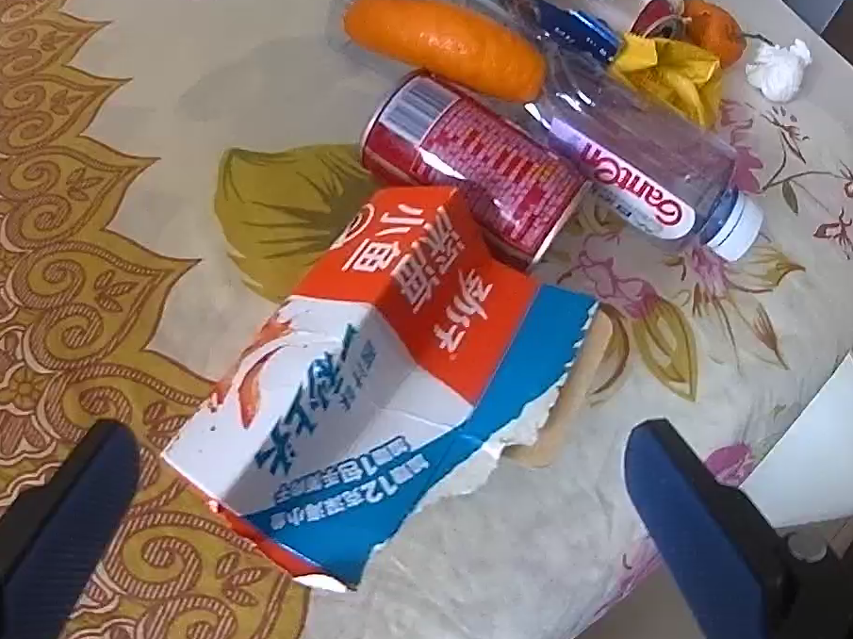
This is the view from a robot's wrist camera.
<question>Suppose a cable pulls the tissue wad and the carrot toward the lens at the same speed. Does the tissue wad arrive first?</question>
<answer>No.</answer>
<question>To tow the tissue wad further from the centre of the photo, which side of it should the rope be tied to, left or right?</question>
<answer>Right.</answer>
<question>Which side of the yellow wrapper, left or right from the camera's view, is farther from the carrot for a hand to reach in?</question>
<answer>Right.</answer>
<question>If the tissue wad and the carrot swapped places, would the tissue wad end up farther right in the picture?</question>
<answer>No.</answer>
<question>To slide the yellow wrapper toward the centre of the photo, which side of it should you push on, left or right?</question>
<answer>Right.</answer>
